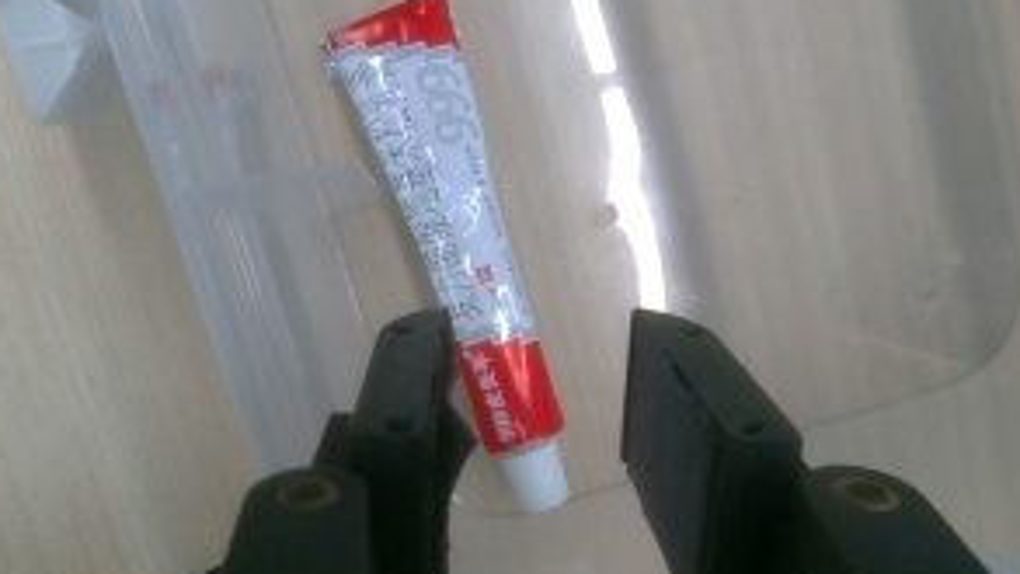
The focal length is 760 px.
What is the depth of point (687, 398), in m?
0.082
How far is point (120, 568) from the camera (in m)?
0.208
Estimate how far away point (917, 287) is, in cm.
20.8
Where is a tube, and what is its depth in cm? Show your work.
Position in the image: (395, 60)
Endpoints: (381, 10), (518, 506)
Apparent size = sqrt((518 - 381)^2 + (506 - 10)^2) = 515 px
Real size ≈ 12.5 cm
Distance = focal length * real size / apparent size = 760 * 12.5 / 515 = 18.4 cm
